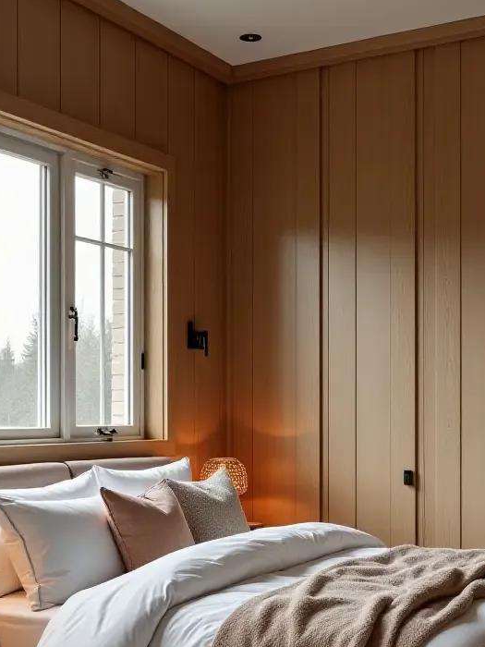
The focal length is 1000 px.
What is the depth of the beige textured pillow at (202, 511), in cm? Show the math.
Edge pixels: (165, 480), (248, 530)
Physical span ≈ 38.1 cm
Span in the image = √((248 - 165)² + (530 - 480)²) = 97 px
Distance from the camera = focal length · physical span / span in the image = 1000 · 38.1 / 97 = 392.8 cm
